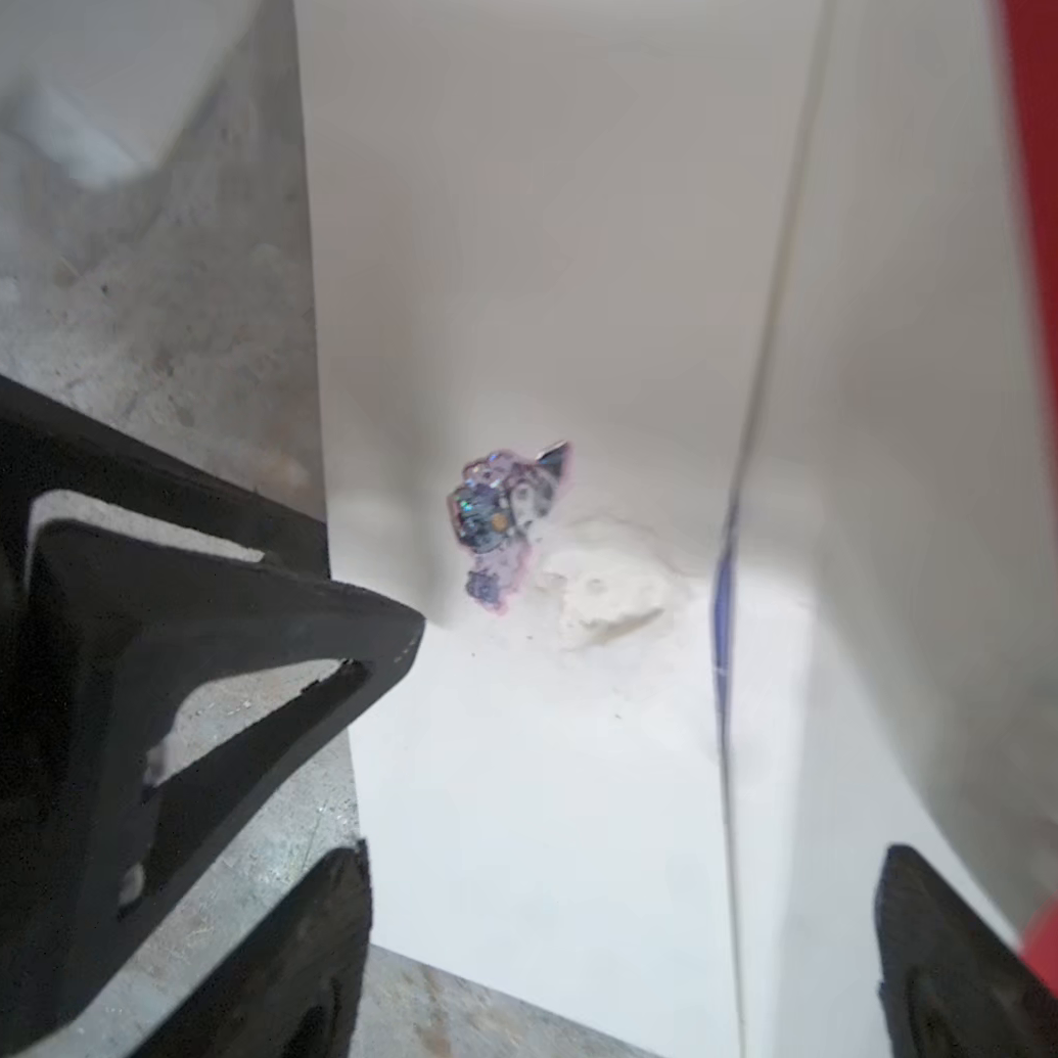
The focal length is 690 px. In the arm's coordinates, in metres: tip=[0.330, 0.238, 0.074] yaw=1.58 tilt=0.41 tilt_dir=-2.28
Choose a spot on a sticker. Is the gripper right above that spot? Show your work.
Sticker: at (508, 492)
Going straight down, the gripper lands at: (681, 694)
Gap right in the picture ~ -0.040 m
Gap up in the picture ~ 0.038 m
Picture right, in the arm's axes = (cos(yaw), sin(yaw)) = (cos(1.58), sin(1.58)) = (-0.009, 1.000)
Picture up, in the arm's axes = (-sin(yaw), cos(yaw)) = (-1.000, -0.009)
Move = gap right * picture right + gap up * picture up = -0.040 * (-0.009, 1.000) + 0.038 * (-1.000, -0.009) = (-0.038, -0.040) m
Goal = tip + move = (0.330, 0.238) + (-0.038, -0.040) = (0.292, 0.198) m
Distance to move = sqrt((-0.038)**2 + (-0.040)**2) = 0.055 m
Lined up (within 0.02 m)? 0.055 >= 0.02, so no
